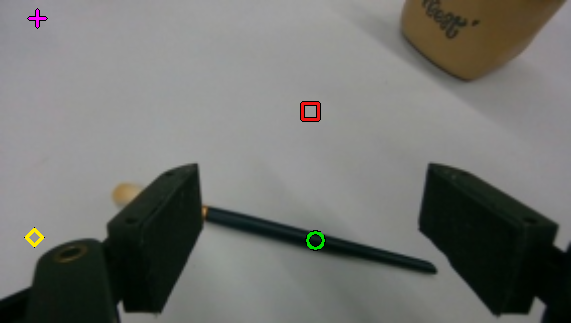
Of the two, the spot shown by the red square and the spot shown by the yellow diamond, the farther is the spot shown by the red square.
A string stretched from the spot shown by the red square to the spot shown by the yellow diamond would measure 6 inches.
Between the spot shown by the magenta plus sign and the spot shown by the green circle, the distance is 10 inches.
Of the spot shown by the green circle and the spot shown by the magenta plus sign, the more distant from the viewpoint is the spot shown by the magenta plus sign.
